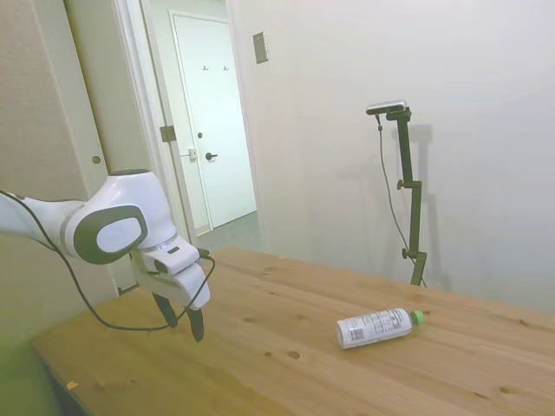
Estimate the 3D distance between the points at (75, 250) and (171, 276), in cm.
15.4
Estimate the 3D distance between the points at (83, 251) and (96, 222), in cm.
4.7
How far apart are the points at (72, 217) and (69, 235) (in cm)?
2.8
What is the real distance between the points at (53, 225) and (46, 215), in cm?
2.5
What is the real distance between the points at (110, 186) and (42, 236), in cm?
13.8
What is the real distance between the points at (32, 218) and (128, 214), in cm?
15.5
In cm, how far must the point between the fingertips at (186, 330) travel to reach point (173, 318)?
4.3
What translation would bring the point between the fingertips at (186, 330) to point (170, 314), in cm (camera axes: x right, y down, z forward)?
-3.7, -3.0, 1.5
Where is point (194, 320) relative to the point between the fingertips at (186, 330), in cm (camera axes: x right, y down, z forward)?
3.1, -4.0, -5.5
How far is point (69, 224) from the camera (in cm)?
51.9
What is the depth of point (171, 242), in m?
0.616
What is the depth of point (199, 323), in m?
0.666
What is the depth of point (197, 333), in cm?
66.8
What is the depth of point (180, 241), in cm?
63.3
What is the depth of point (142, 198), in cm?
57.0
